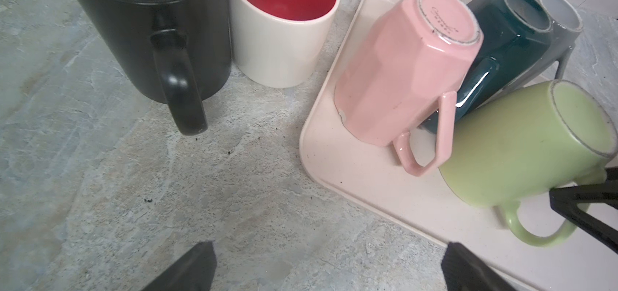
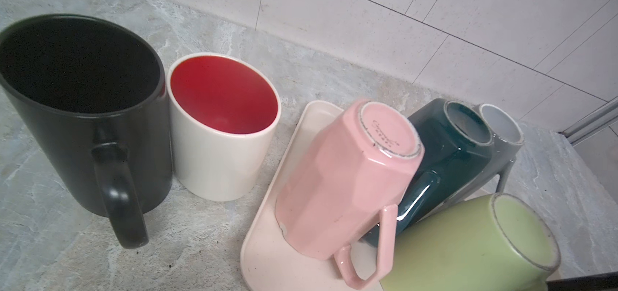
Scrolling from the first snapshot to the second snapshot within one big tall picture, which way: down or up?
up
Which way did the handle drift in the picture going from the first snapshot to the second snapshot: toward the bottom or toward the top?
toward the bottom
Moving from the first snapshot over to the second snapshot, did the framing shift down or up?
up
